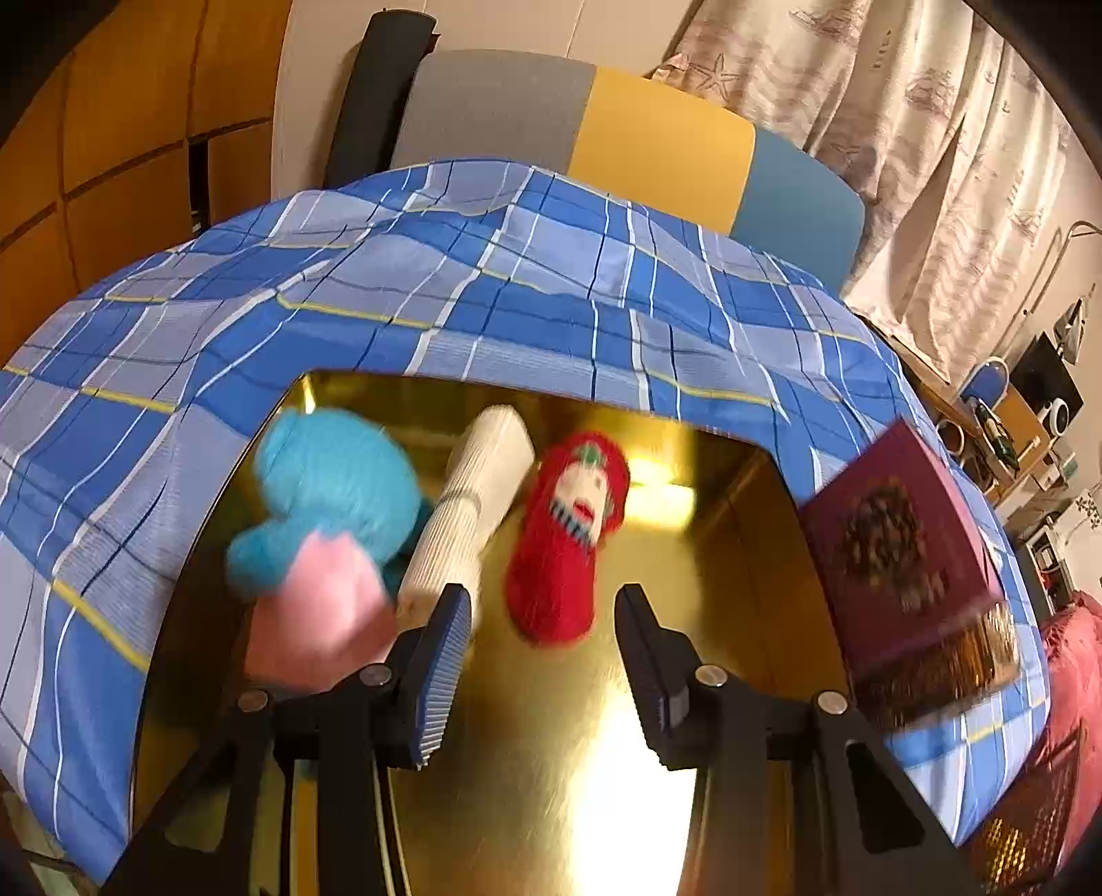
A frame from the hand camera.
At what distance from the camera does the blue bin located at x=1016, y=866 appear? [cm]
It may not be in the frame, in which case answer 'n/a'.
n/a
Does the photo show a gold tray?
Yes
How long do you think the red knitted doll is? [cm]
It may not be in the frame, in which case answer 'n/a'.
~10.2 centimetres
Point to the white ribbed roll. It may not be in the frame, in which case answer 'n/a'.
x=476, y=504
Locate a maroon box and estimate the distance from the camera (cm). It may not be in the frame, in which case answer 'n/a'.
x=896, y=552, 14.1 centimetres
